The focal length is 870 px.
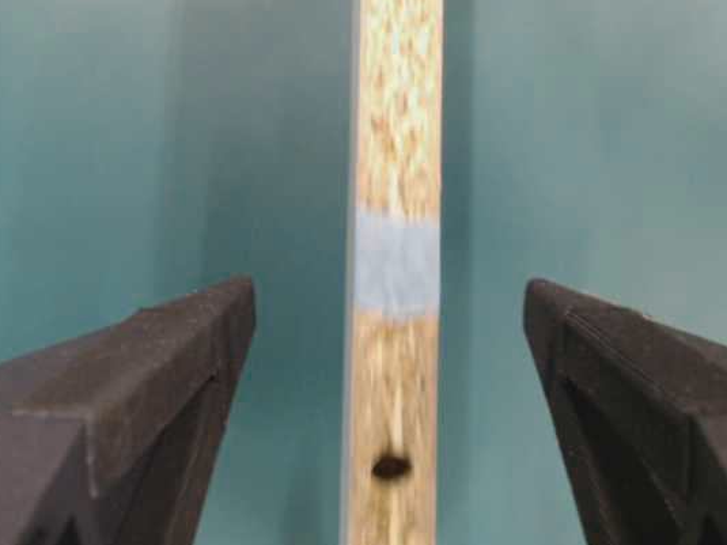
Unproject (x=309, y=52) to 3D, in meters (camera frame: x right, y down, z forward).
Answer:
(-0.013, -0.052, 0.205)

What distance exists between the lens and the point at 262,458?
19.5 centimetres

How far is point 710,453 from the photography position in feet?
0.253

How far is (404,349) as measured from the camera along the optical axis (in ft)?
0.495

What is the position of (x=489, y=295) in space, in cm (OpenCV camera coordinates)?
(3.0, 0.5, 20.2)

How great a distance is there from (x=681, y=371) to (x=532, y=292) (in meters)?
0.052

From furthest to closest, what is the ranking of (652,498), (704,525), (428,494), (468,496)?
(468,496), (428,494), (652,498), (704,525)

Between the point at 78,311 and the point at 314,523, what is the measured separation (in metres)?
0.072

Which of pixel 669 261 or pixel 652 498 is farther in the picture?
pixel 669 261

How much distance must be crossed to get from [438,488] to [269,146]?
8.8 centimetres

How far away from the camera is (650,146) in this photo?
20.8 centimetres

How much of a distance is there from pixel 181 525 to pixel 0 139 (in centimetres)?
11.7

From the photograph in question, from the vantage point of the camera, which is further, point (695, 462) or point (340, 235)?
point (340, 235)

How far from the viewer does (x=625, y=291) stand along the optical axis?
0.204m

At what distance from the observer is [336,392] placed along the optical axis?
0.197 meters

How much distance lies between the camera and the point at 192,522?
127 millimetres

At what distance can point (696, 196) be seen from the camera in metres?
0.207

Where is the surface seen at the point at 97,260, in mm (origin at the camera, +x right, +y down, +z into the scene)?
(-61, -3, 197)

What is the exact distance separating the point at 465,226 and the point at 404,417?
2.62 inches

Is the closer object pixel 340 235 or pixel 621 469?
pixel 621 469

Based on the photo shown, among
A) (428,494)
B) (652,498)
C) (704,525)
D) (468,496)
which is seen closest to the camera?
(704,525)

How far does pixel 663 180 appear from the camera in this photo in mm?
207

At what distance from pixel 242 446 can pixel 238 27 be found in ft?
0.321
